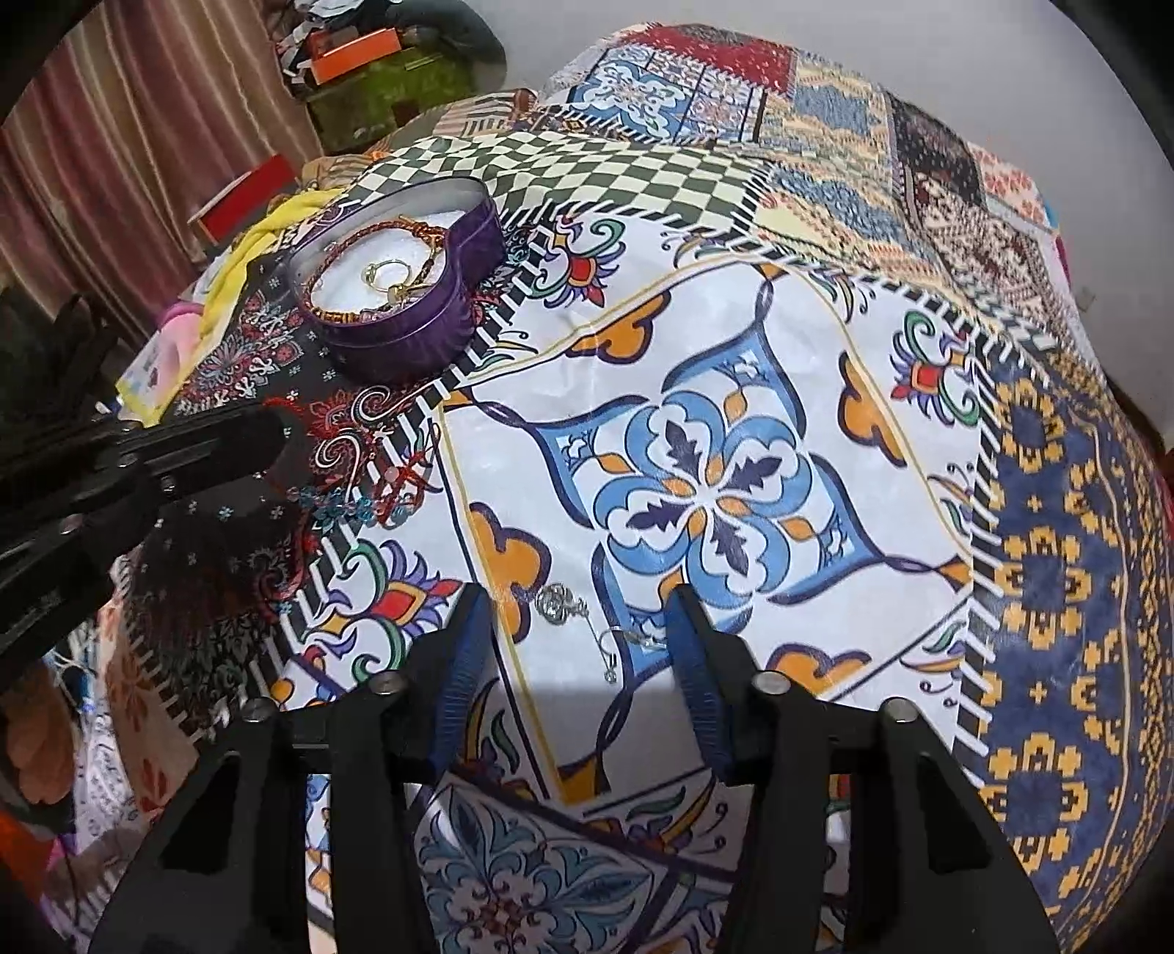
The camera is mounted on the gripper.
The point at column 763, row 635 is 0 millimeters above the bed.
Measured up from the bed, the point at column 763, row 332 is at 20 millimeters.
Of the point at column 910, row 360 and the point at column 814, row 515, the point at column 814, row 515 is lower.
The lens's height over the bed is 122 millimeters.
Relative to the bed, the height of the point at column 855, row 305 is 30 millimeters.
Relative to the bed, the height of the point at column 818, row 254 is 26 millimeters.
